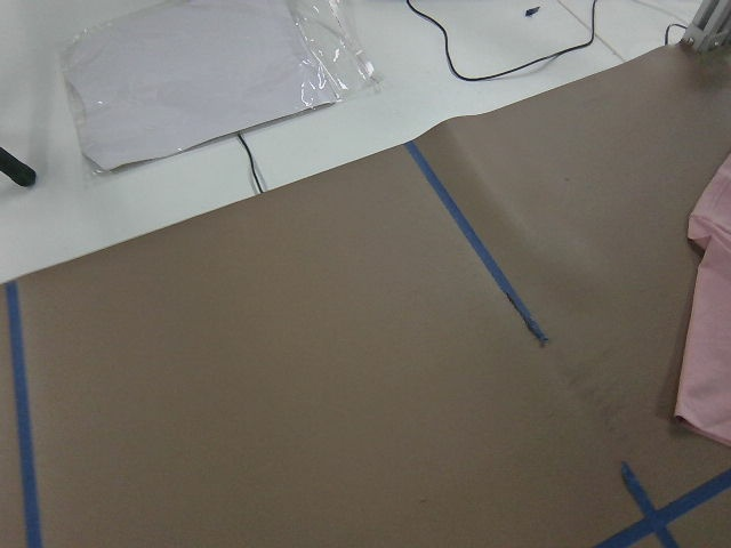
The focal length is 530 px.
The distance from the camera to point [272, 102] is 73.9 cm.
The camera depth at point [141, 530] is 37.7 cm.
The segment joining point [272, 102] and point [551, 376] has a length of 52.8 cm.
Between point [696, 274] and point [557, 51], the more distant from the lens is point [557, 51].
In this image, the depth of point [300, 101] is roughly 74.0 cm.
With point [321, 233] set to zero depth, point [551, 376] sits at -7.5 cm.
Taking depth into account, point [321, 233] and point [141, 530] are 28.1 cm apart.
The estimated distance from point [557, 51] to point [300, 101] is 39.2 cm.
